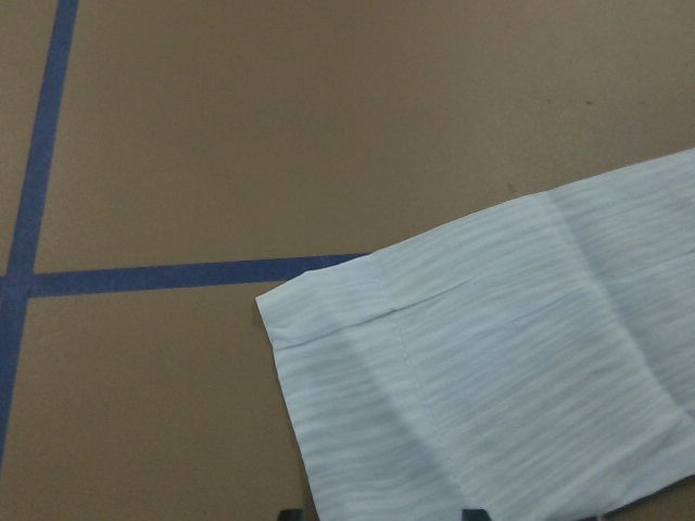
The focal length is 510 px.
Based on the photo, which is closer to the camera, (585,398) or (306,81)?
(585,398)

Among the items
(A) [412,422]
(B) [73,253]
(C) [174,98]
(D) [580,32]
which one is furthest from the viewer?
(D) [580,32]

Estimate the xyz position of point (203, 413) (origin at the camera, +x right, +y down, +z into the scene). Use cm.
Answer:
(-5.1, 5.3, 18.0)

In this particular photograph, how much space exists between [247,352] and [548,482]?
0.382 feet

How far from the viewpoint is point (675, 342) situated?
19.9 centimetres

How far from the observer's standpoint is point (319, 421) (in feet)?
0.588

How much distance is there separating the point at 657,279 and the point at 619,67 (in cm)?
12.3

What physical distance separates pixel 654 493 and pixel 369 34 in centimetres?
23.9

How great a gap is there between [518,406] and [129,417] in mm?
139

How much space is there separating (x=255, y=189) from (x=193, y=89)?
6.4cm

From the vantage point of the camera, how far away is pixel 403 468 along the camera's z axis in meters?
0.173

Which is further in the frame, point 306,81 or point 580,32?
point 580,32

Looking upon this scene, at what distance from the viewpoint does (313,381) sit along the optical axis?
18.5 centimetres

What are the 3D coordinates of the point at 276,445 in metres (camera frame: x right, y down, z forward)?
(-0.025, 0.064, 0.177)

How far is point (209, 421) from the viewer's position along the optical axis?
0.587 feet

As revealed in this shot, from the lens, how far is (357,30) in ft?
0.865

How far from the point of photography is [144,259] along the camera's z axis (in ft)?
0.665

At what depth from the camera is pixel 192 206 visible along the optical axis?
0.703 ft

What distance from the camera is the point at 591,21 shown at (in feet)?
0.914

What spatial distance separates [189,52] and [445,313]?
17.8cm

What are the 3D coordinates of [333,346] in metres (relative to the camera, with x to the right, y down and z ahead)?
(-0.005, 0.031, 0.190)

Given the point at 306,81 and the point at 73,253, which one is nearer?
the point at 73,253

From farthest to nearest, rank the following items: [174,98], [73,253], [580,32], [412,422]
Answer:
1. [580,32]
2. [174,98]
3. [73,253]
4. [412,422]
